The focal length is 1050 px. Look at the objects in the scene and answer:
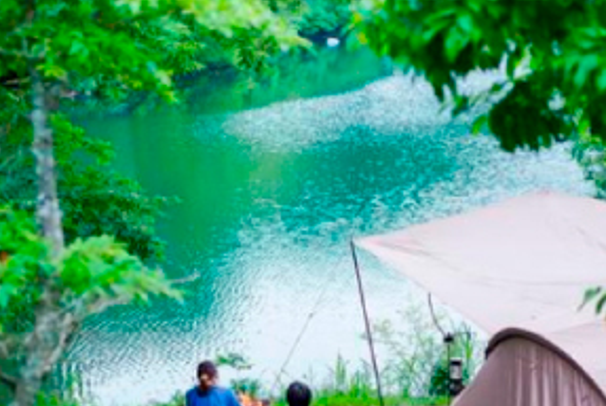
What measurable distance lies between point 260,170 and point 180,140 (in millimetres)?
2975

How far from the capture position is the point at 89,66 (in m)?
4.11

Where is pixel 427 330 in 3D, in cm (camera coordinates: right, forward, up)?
(157, 1329, -162)

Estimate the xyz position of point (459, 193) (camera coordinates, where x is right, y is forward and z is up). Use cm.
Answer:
(288, 1960, 17)

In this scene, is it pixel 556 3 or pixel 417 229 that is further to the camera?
pixel 417 229

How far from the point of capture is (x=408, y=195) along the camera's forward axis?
19664 mm

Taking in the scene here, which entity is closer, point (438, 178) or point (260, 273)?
point (260, 273)

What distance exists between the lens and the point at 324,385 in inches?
472

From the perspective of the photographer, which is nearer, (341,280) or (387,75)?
(341,280)

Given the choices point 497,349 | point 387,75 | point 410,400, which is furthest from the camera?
point 387,75

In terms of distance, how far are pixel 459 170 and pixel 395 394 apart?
388 inches

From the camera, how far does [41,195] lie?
396 cm

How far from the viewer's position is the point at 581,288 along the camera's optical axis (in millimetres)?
7254

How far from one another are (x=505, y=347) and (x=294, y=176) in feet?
50.8

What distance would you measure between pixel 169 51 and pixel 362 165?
13.8 m

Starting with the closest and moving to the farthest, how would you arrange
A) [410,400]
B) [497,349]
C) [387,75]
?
[497,349]
[410,400]
[387,75]

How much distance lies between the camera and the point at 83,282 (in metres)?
3.67

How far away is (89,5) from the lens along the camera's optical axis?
4.28 meters

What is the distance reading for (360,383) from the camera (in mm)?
11798

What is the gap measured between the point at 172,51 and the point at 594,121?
211 inches

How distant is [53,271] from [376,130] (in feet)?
69.6

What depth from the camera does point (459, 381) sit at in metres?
9.95

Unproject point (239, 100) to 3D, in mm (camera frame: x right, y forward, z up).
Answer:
(-1721, 28723, 2756)
